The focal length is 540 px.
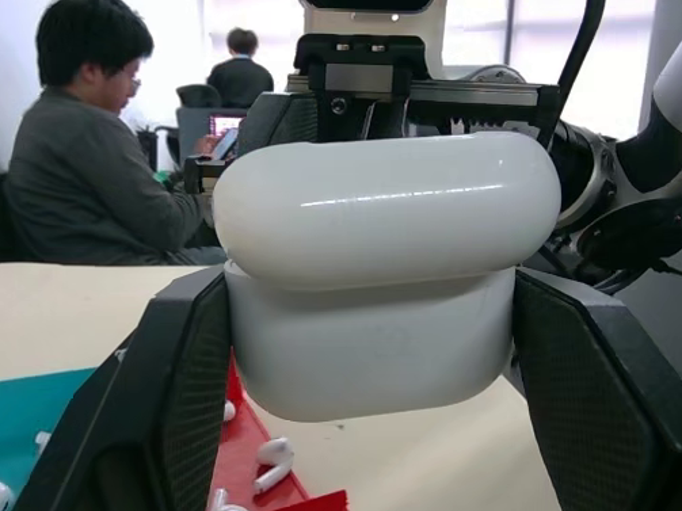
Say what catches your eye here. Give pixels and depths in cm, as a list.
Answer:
- case [373, 274]: 8.2 cm

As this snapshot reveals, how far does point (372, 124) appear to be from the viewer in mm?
162

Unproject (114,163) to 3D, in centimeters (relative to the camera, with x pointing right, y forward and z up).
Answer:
(-40.7, 94.3, 16.5)

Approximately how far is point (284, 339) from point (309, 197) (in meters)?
0.025

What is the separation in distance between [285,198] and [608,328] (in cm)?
4.8

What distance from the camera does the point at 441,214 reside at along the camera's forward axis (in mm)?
79

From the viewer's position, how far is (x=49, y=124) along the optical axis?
0.940 metres

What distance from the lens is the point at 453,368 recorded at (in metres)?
0.091

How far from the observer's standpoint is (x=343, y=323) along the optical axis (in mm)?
88

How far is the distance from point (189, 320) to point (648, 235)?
1.018 feet

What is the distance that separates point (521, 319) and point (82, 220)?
1.008 m

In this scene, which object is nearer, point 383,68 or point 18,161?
point 383,68

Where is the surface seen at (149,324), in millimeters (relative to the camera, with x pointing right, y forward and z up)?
(-27, 74, -10)

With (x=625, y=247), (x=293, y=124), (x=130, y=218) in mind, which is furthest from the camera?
(x=130, y=218)

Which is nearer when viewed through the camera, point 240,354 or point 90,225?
point 240,354

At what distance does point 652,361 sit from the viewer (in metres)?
0.066

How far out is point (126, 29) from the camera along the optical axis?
993mm

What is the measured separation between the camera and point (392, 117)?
0.530 feet
